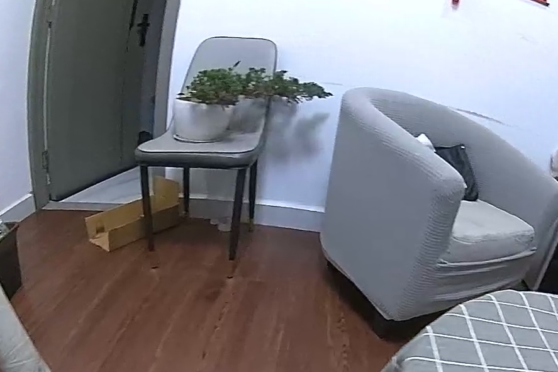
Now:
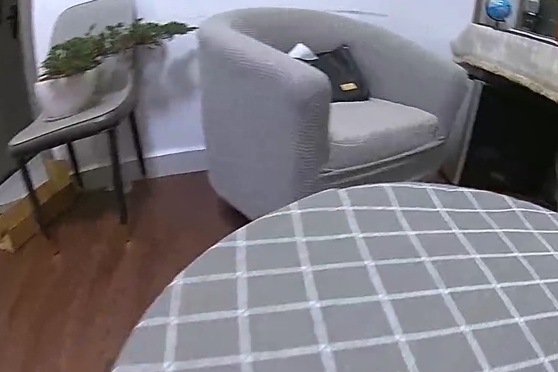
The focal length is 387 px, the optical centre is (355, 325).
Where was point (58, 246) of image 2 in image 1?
[156, 260]
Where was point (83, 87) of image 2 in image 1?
[220, 120]
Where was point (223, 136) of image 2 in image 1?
[348, 206]
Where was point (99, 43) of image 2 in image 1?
[244, 83]
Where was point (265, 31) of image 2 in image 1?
[397, 116]
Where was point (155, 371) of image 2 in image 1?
out of view
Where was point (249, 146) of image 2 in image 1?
[376, 222]
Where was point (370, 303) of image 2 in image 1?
out of view
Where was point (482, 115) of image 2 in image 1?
out of view
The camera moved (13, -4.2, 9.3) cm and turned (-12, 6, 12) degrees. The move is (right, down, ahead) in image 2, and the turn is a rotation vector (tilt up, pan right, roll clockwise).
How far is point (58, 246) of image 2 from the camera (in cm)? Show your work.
Same point in image 1: (156, 260)
Lens distortion: too large to triangulate
Depth by eye ≈ 105.2 cm
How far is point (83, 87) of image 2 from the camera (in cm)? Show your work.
Same point in image 1: (220, 120)
Lens distortion: too large to triangulate
Depth by eye ≈ 79.7 cm
